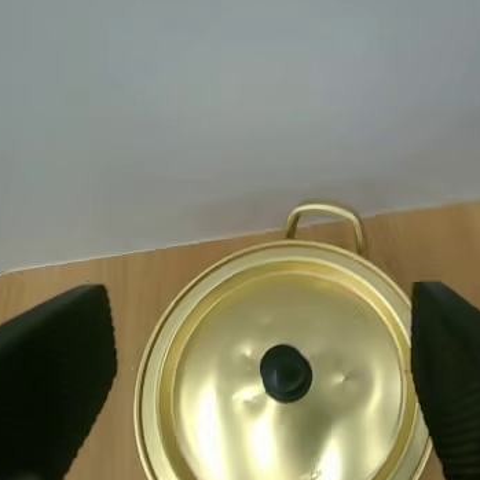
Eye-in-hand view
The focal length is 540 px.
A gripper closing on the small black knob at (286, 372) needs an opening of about 3 cm.
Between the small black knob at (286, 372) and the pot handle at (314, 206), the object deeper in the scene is the pot handle.
